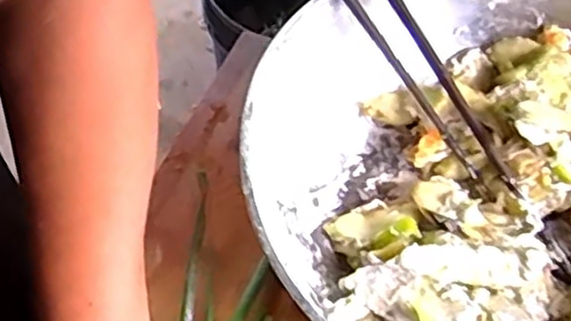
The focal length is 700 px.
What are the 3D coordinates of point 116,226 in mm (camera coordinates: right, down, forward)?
(-86, 33, 350)

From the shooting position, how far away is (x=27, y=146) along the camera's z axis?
337 mm

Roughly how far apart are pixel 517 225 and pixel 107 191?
0.278m

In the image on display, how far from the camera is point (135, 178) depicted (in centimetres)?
35.2

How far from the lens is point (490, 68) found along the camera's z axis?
0.523 meters

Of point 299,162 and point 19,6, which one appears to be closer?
point 19,6

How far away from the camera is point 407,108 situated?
52.2 cm

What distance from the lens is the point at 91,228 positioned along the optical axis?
342 millimetres

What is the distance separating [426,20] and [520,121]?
10.7cm

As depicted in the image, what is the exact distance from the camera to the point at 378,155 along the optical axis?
1.689 ft

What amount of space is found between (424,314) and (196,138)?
21.3cm

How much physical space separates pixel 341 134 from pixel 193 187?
4.45 inches

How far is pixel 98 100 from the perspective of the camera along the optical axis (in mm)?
320

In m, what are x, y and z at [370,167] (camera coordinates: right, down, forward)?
(0.060, 0.006, 0.508)

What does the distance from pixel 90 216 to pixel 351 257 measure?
187 millimetres

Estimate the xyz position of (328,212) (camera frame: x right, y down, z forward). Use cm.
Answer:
(2.8, 3.6, 48.3)

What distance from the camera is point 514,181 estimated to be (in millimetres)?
474

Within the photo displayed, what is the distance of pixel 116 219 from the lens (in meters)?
0.349

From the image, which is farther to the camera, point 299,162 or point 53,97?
point 299,162

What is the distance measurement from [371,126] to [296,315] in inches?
6.08

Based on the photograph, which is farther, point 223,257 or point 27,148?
point 223,257
